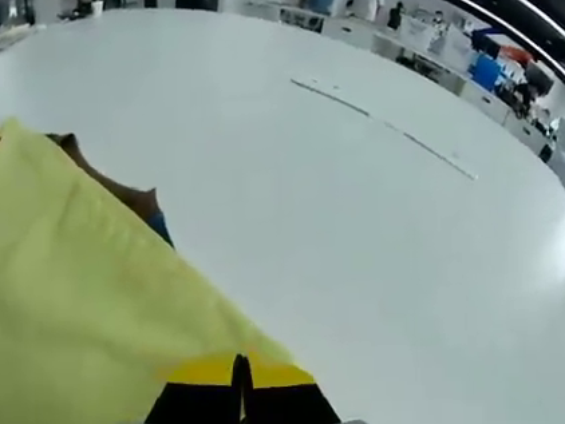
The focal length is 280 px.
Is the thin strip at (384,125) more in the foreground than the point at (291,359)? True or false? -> False.
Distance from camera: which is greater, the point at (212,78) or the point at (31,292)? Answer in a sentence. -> The point at (212,78) is the farther one.
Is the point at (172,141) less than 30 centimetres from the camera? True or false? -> True.
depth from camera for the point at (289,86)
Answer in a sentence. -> Its depth is about 36.9 centimetres.
